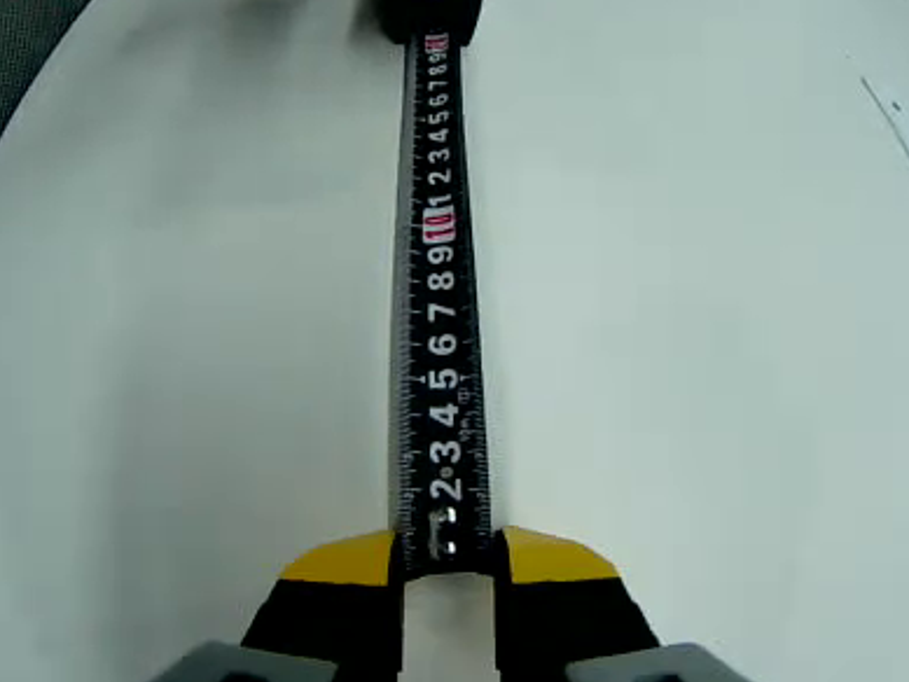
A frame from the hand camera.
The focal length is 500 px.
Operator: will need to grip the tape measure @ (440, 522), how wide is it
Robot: 2.2 cm
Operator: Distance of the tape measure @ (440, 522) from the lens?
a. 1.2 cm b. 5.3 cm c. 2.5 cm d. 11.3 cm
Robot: d
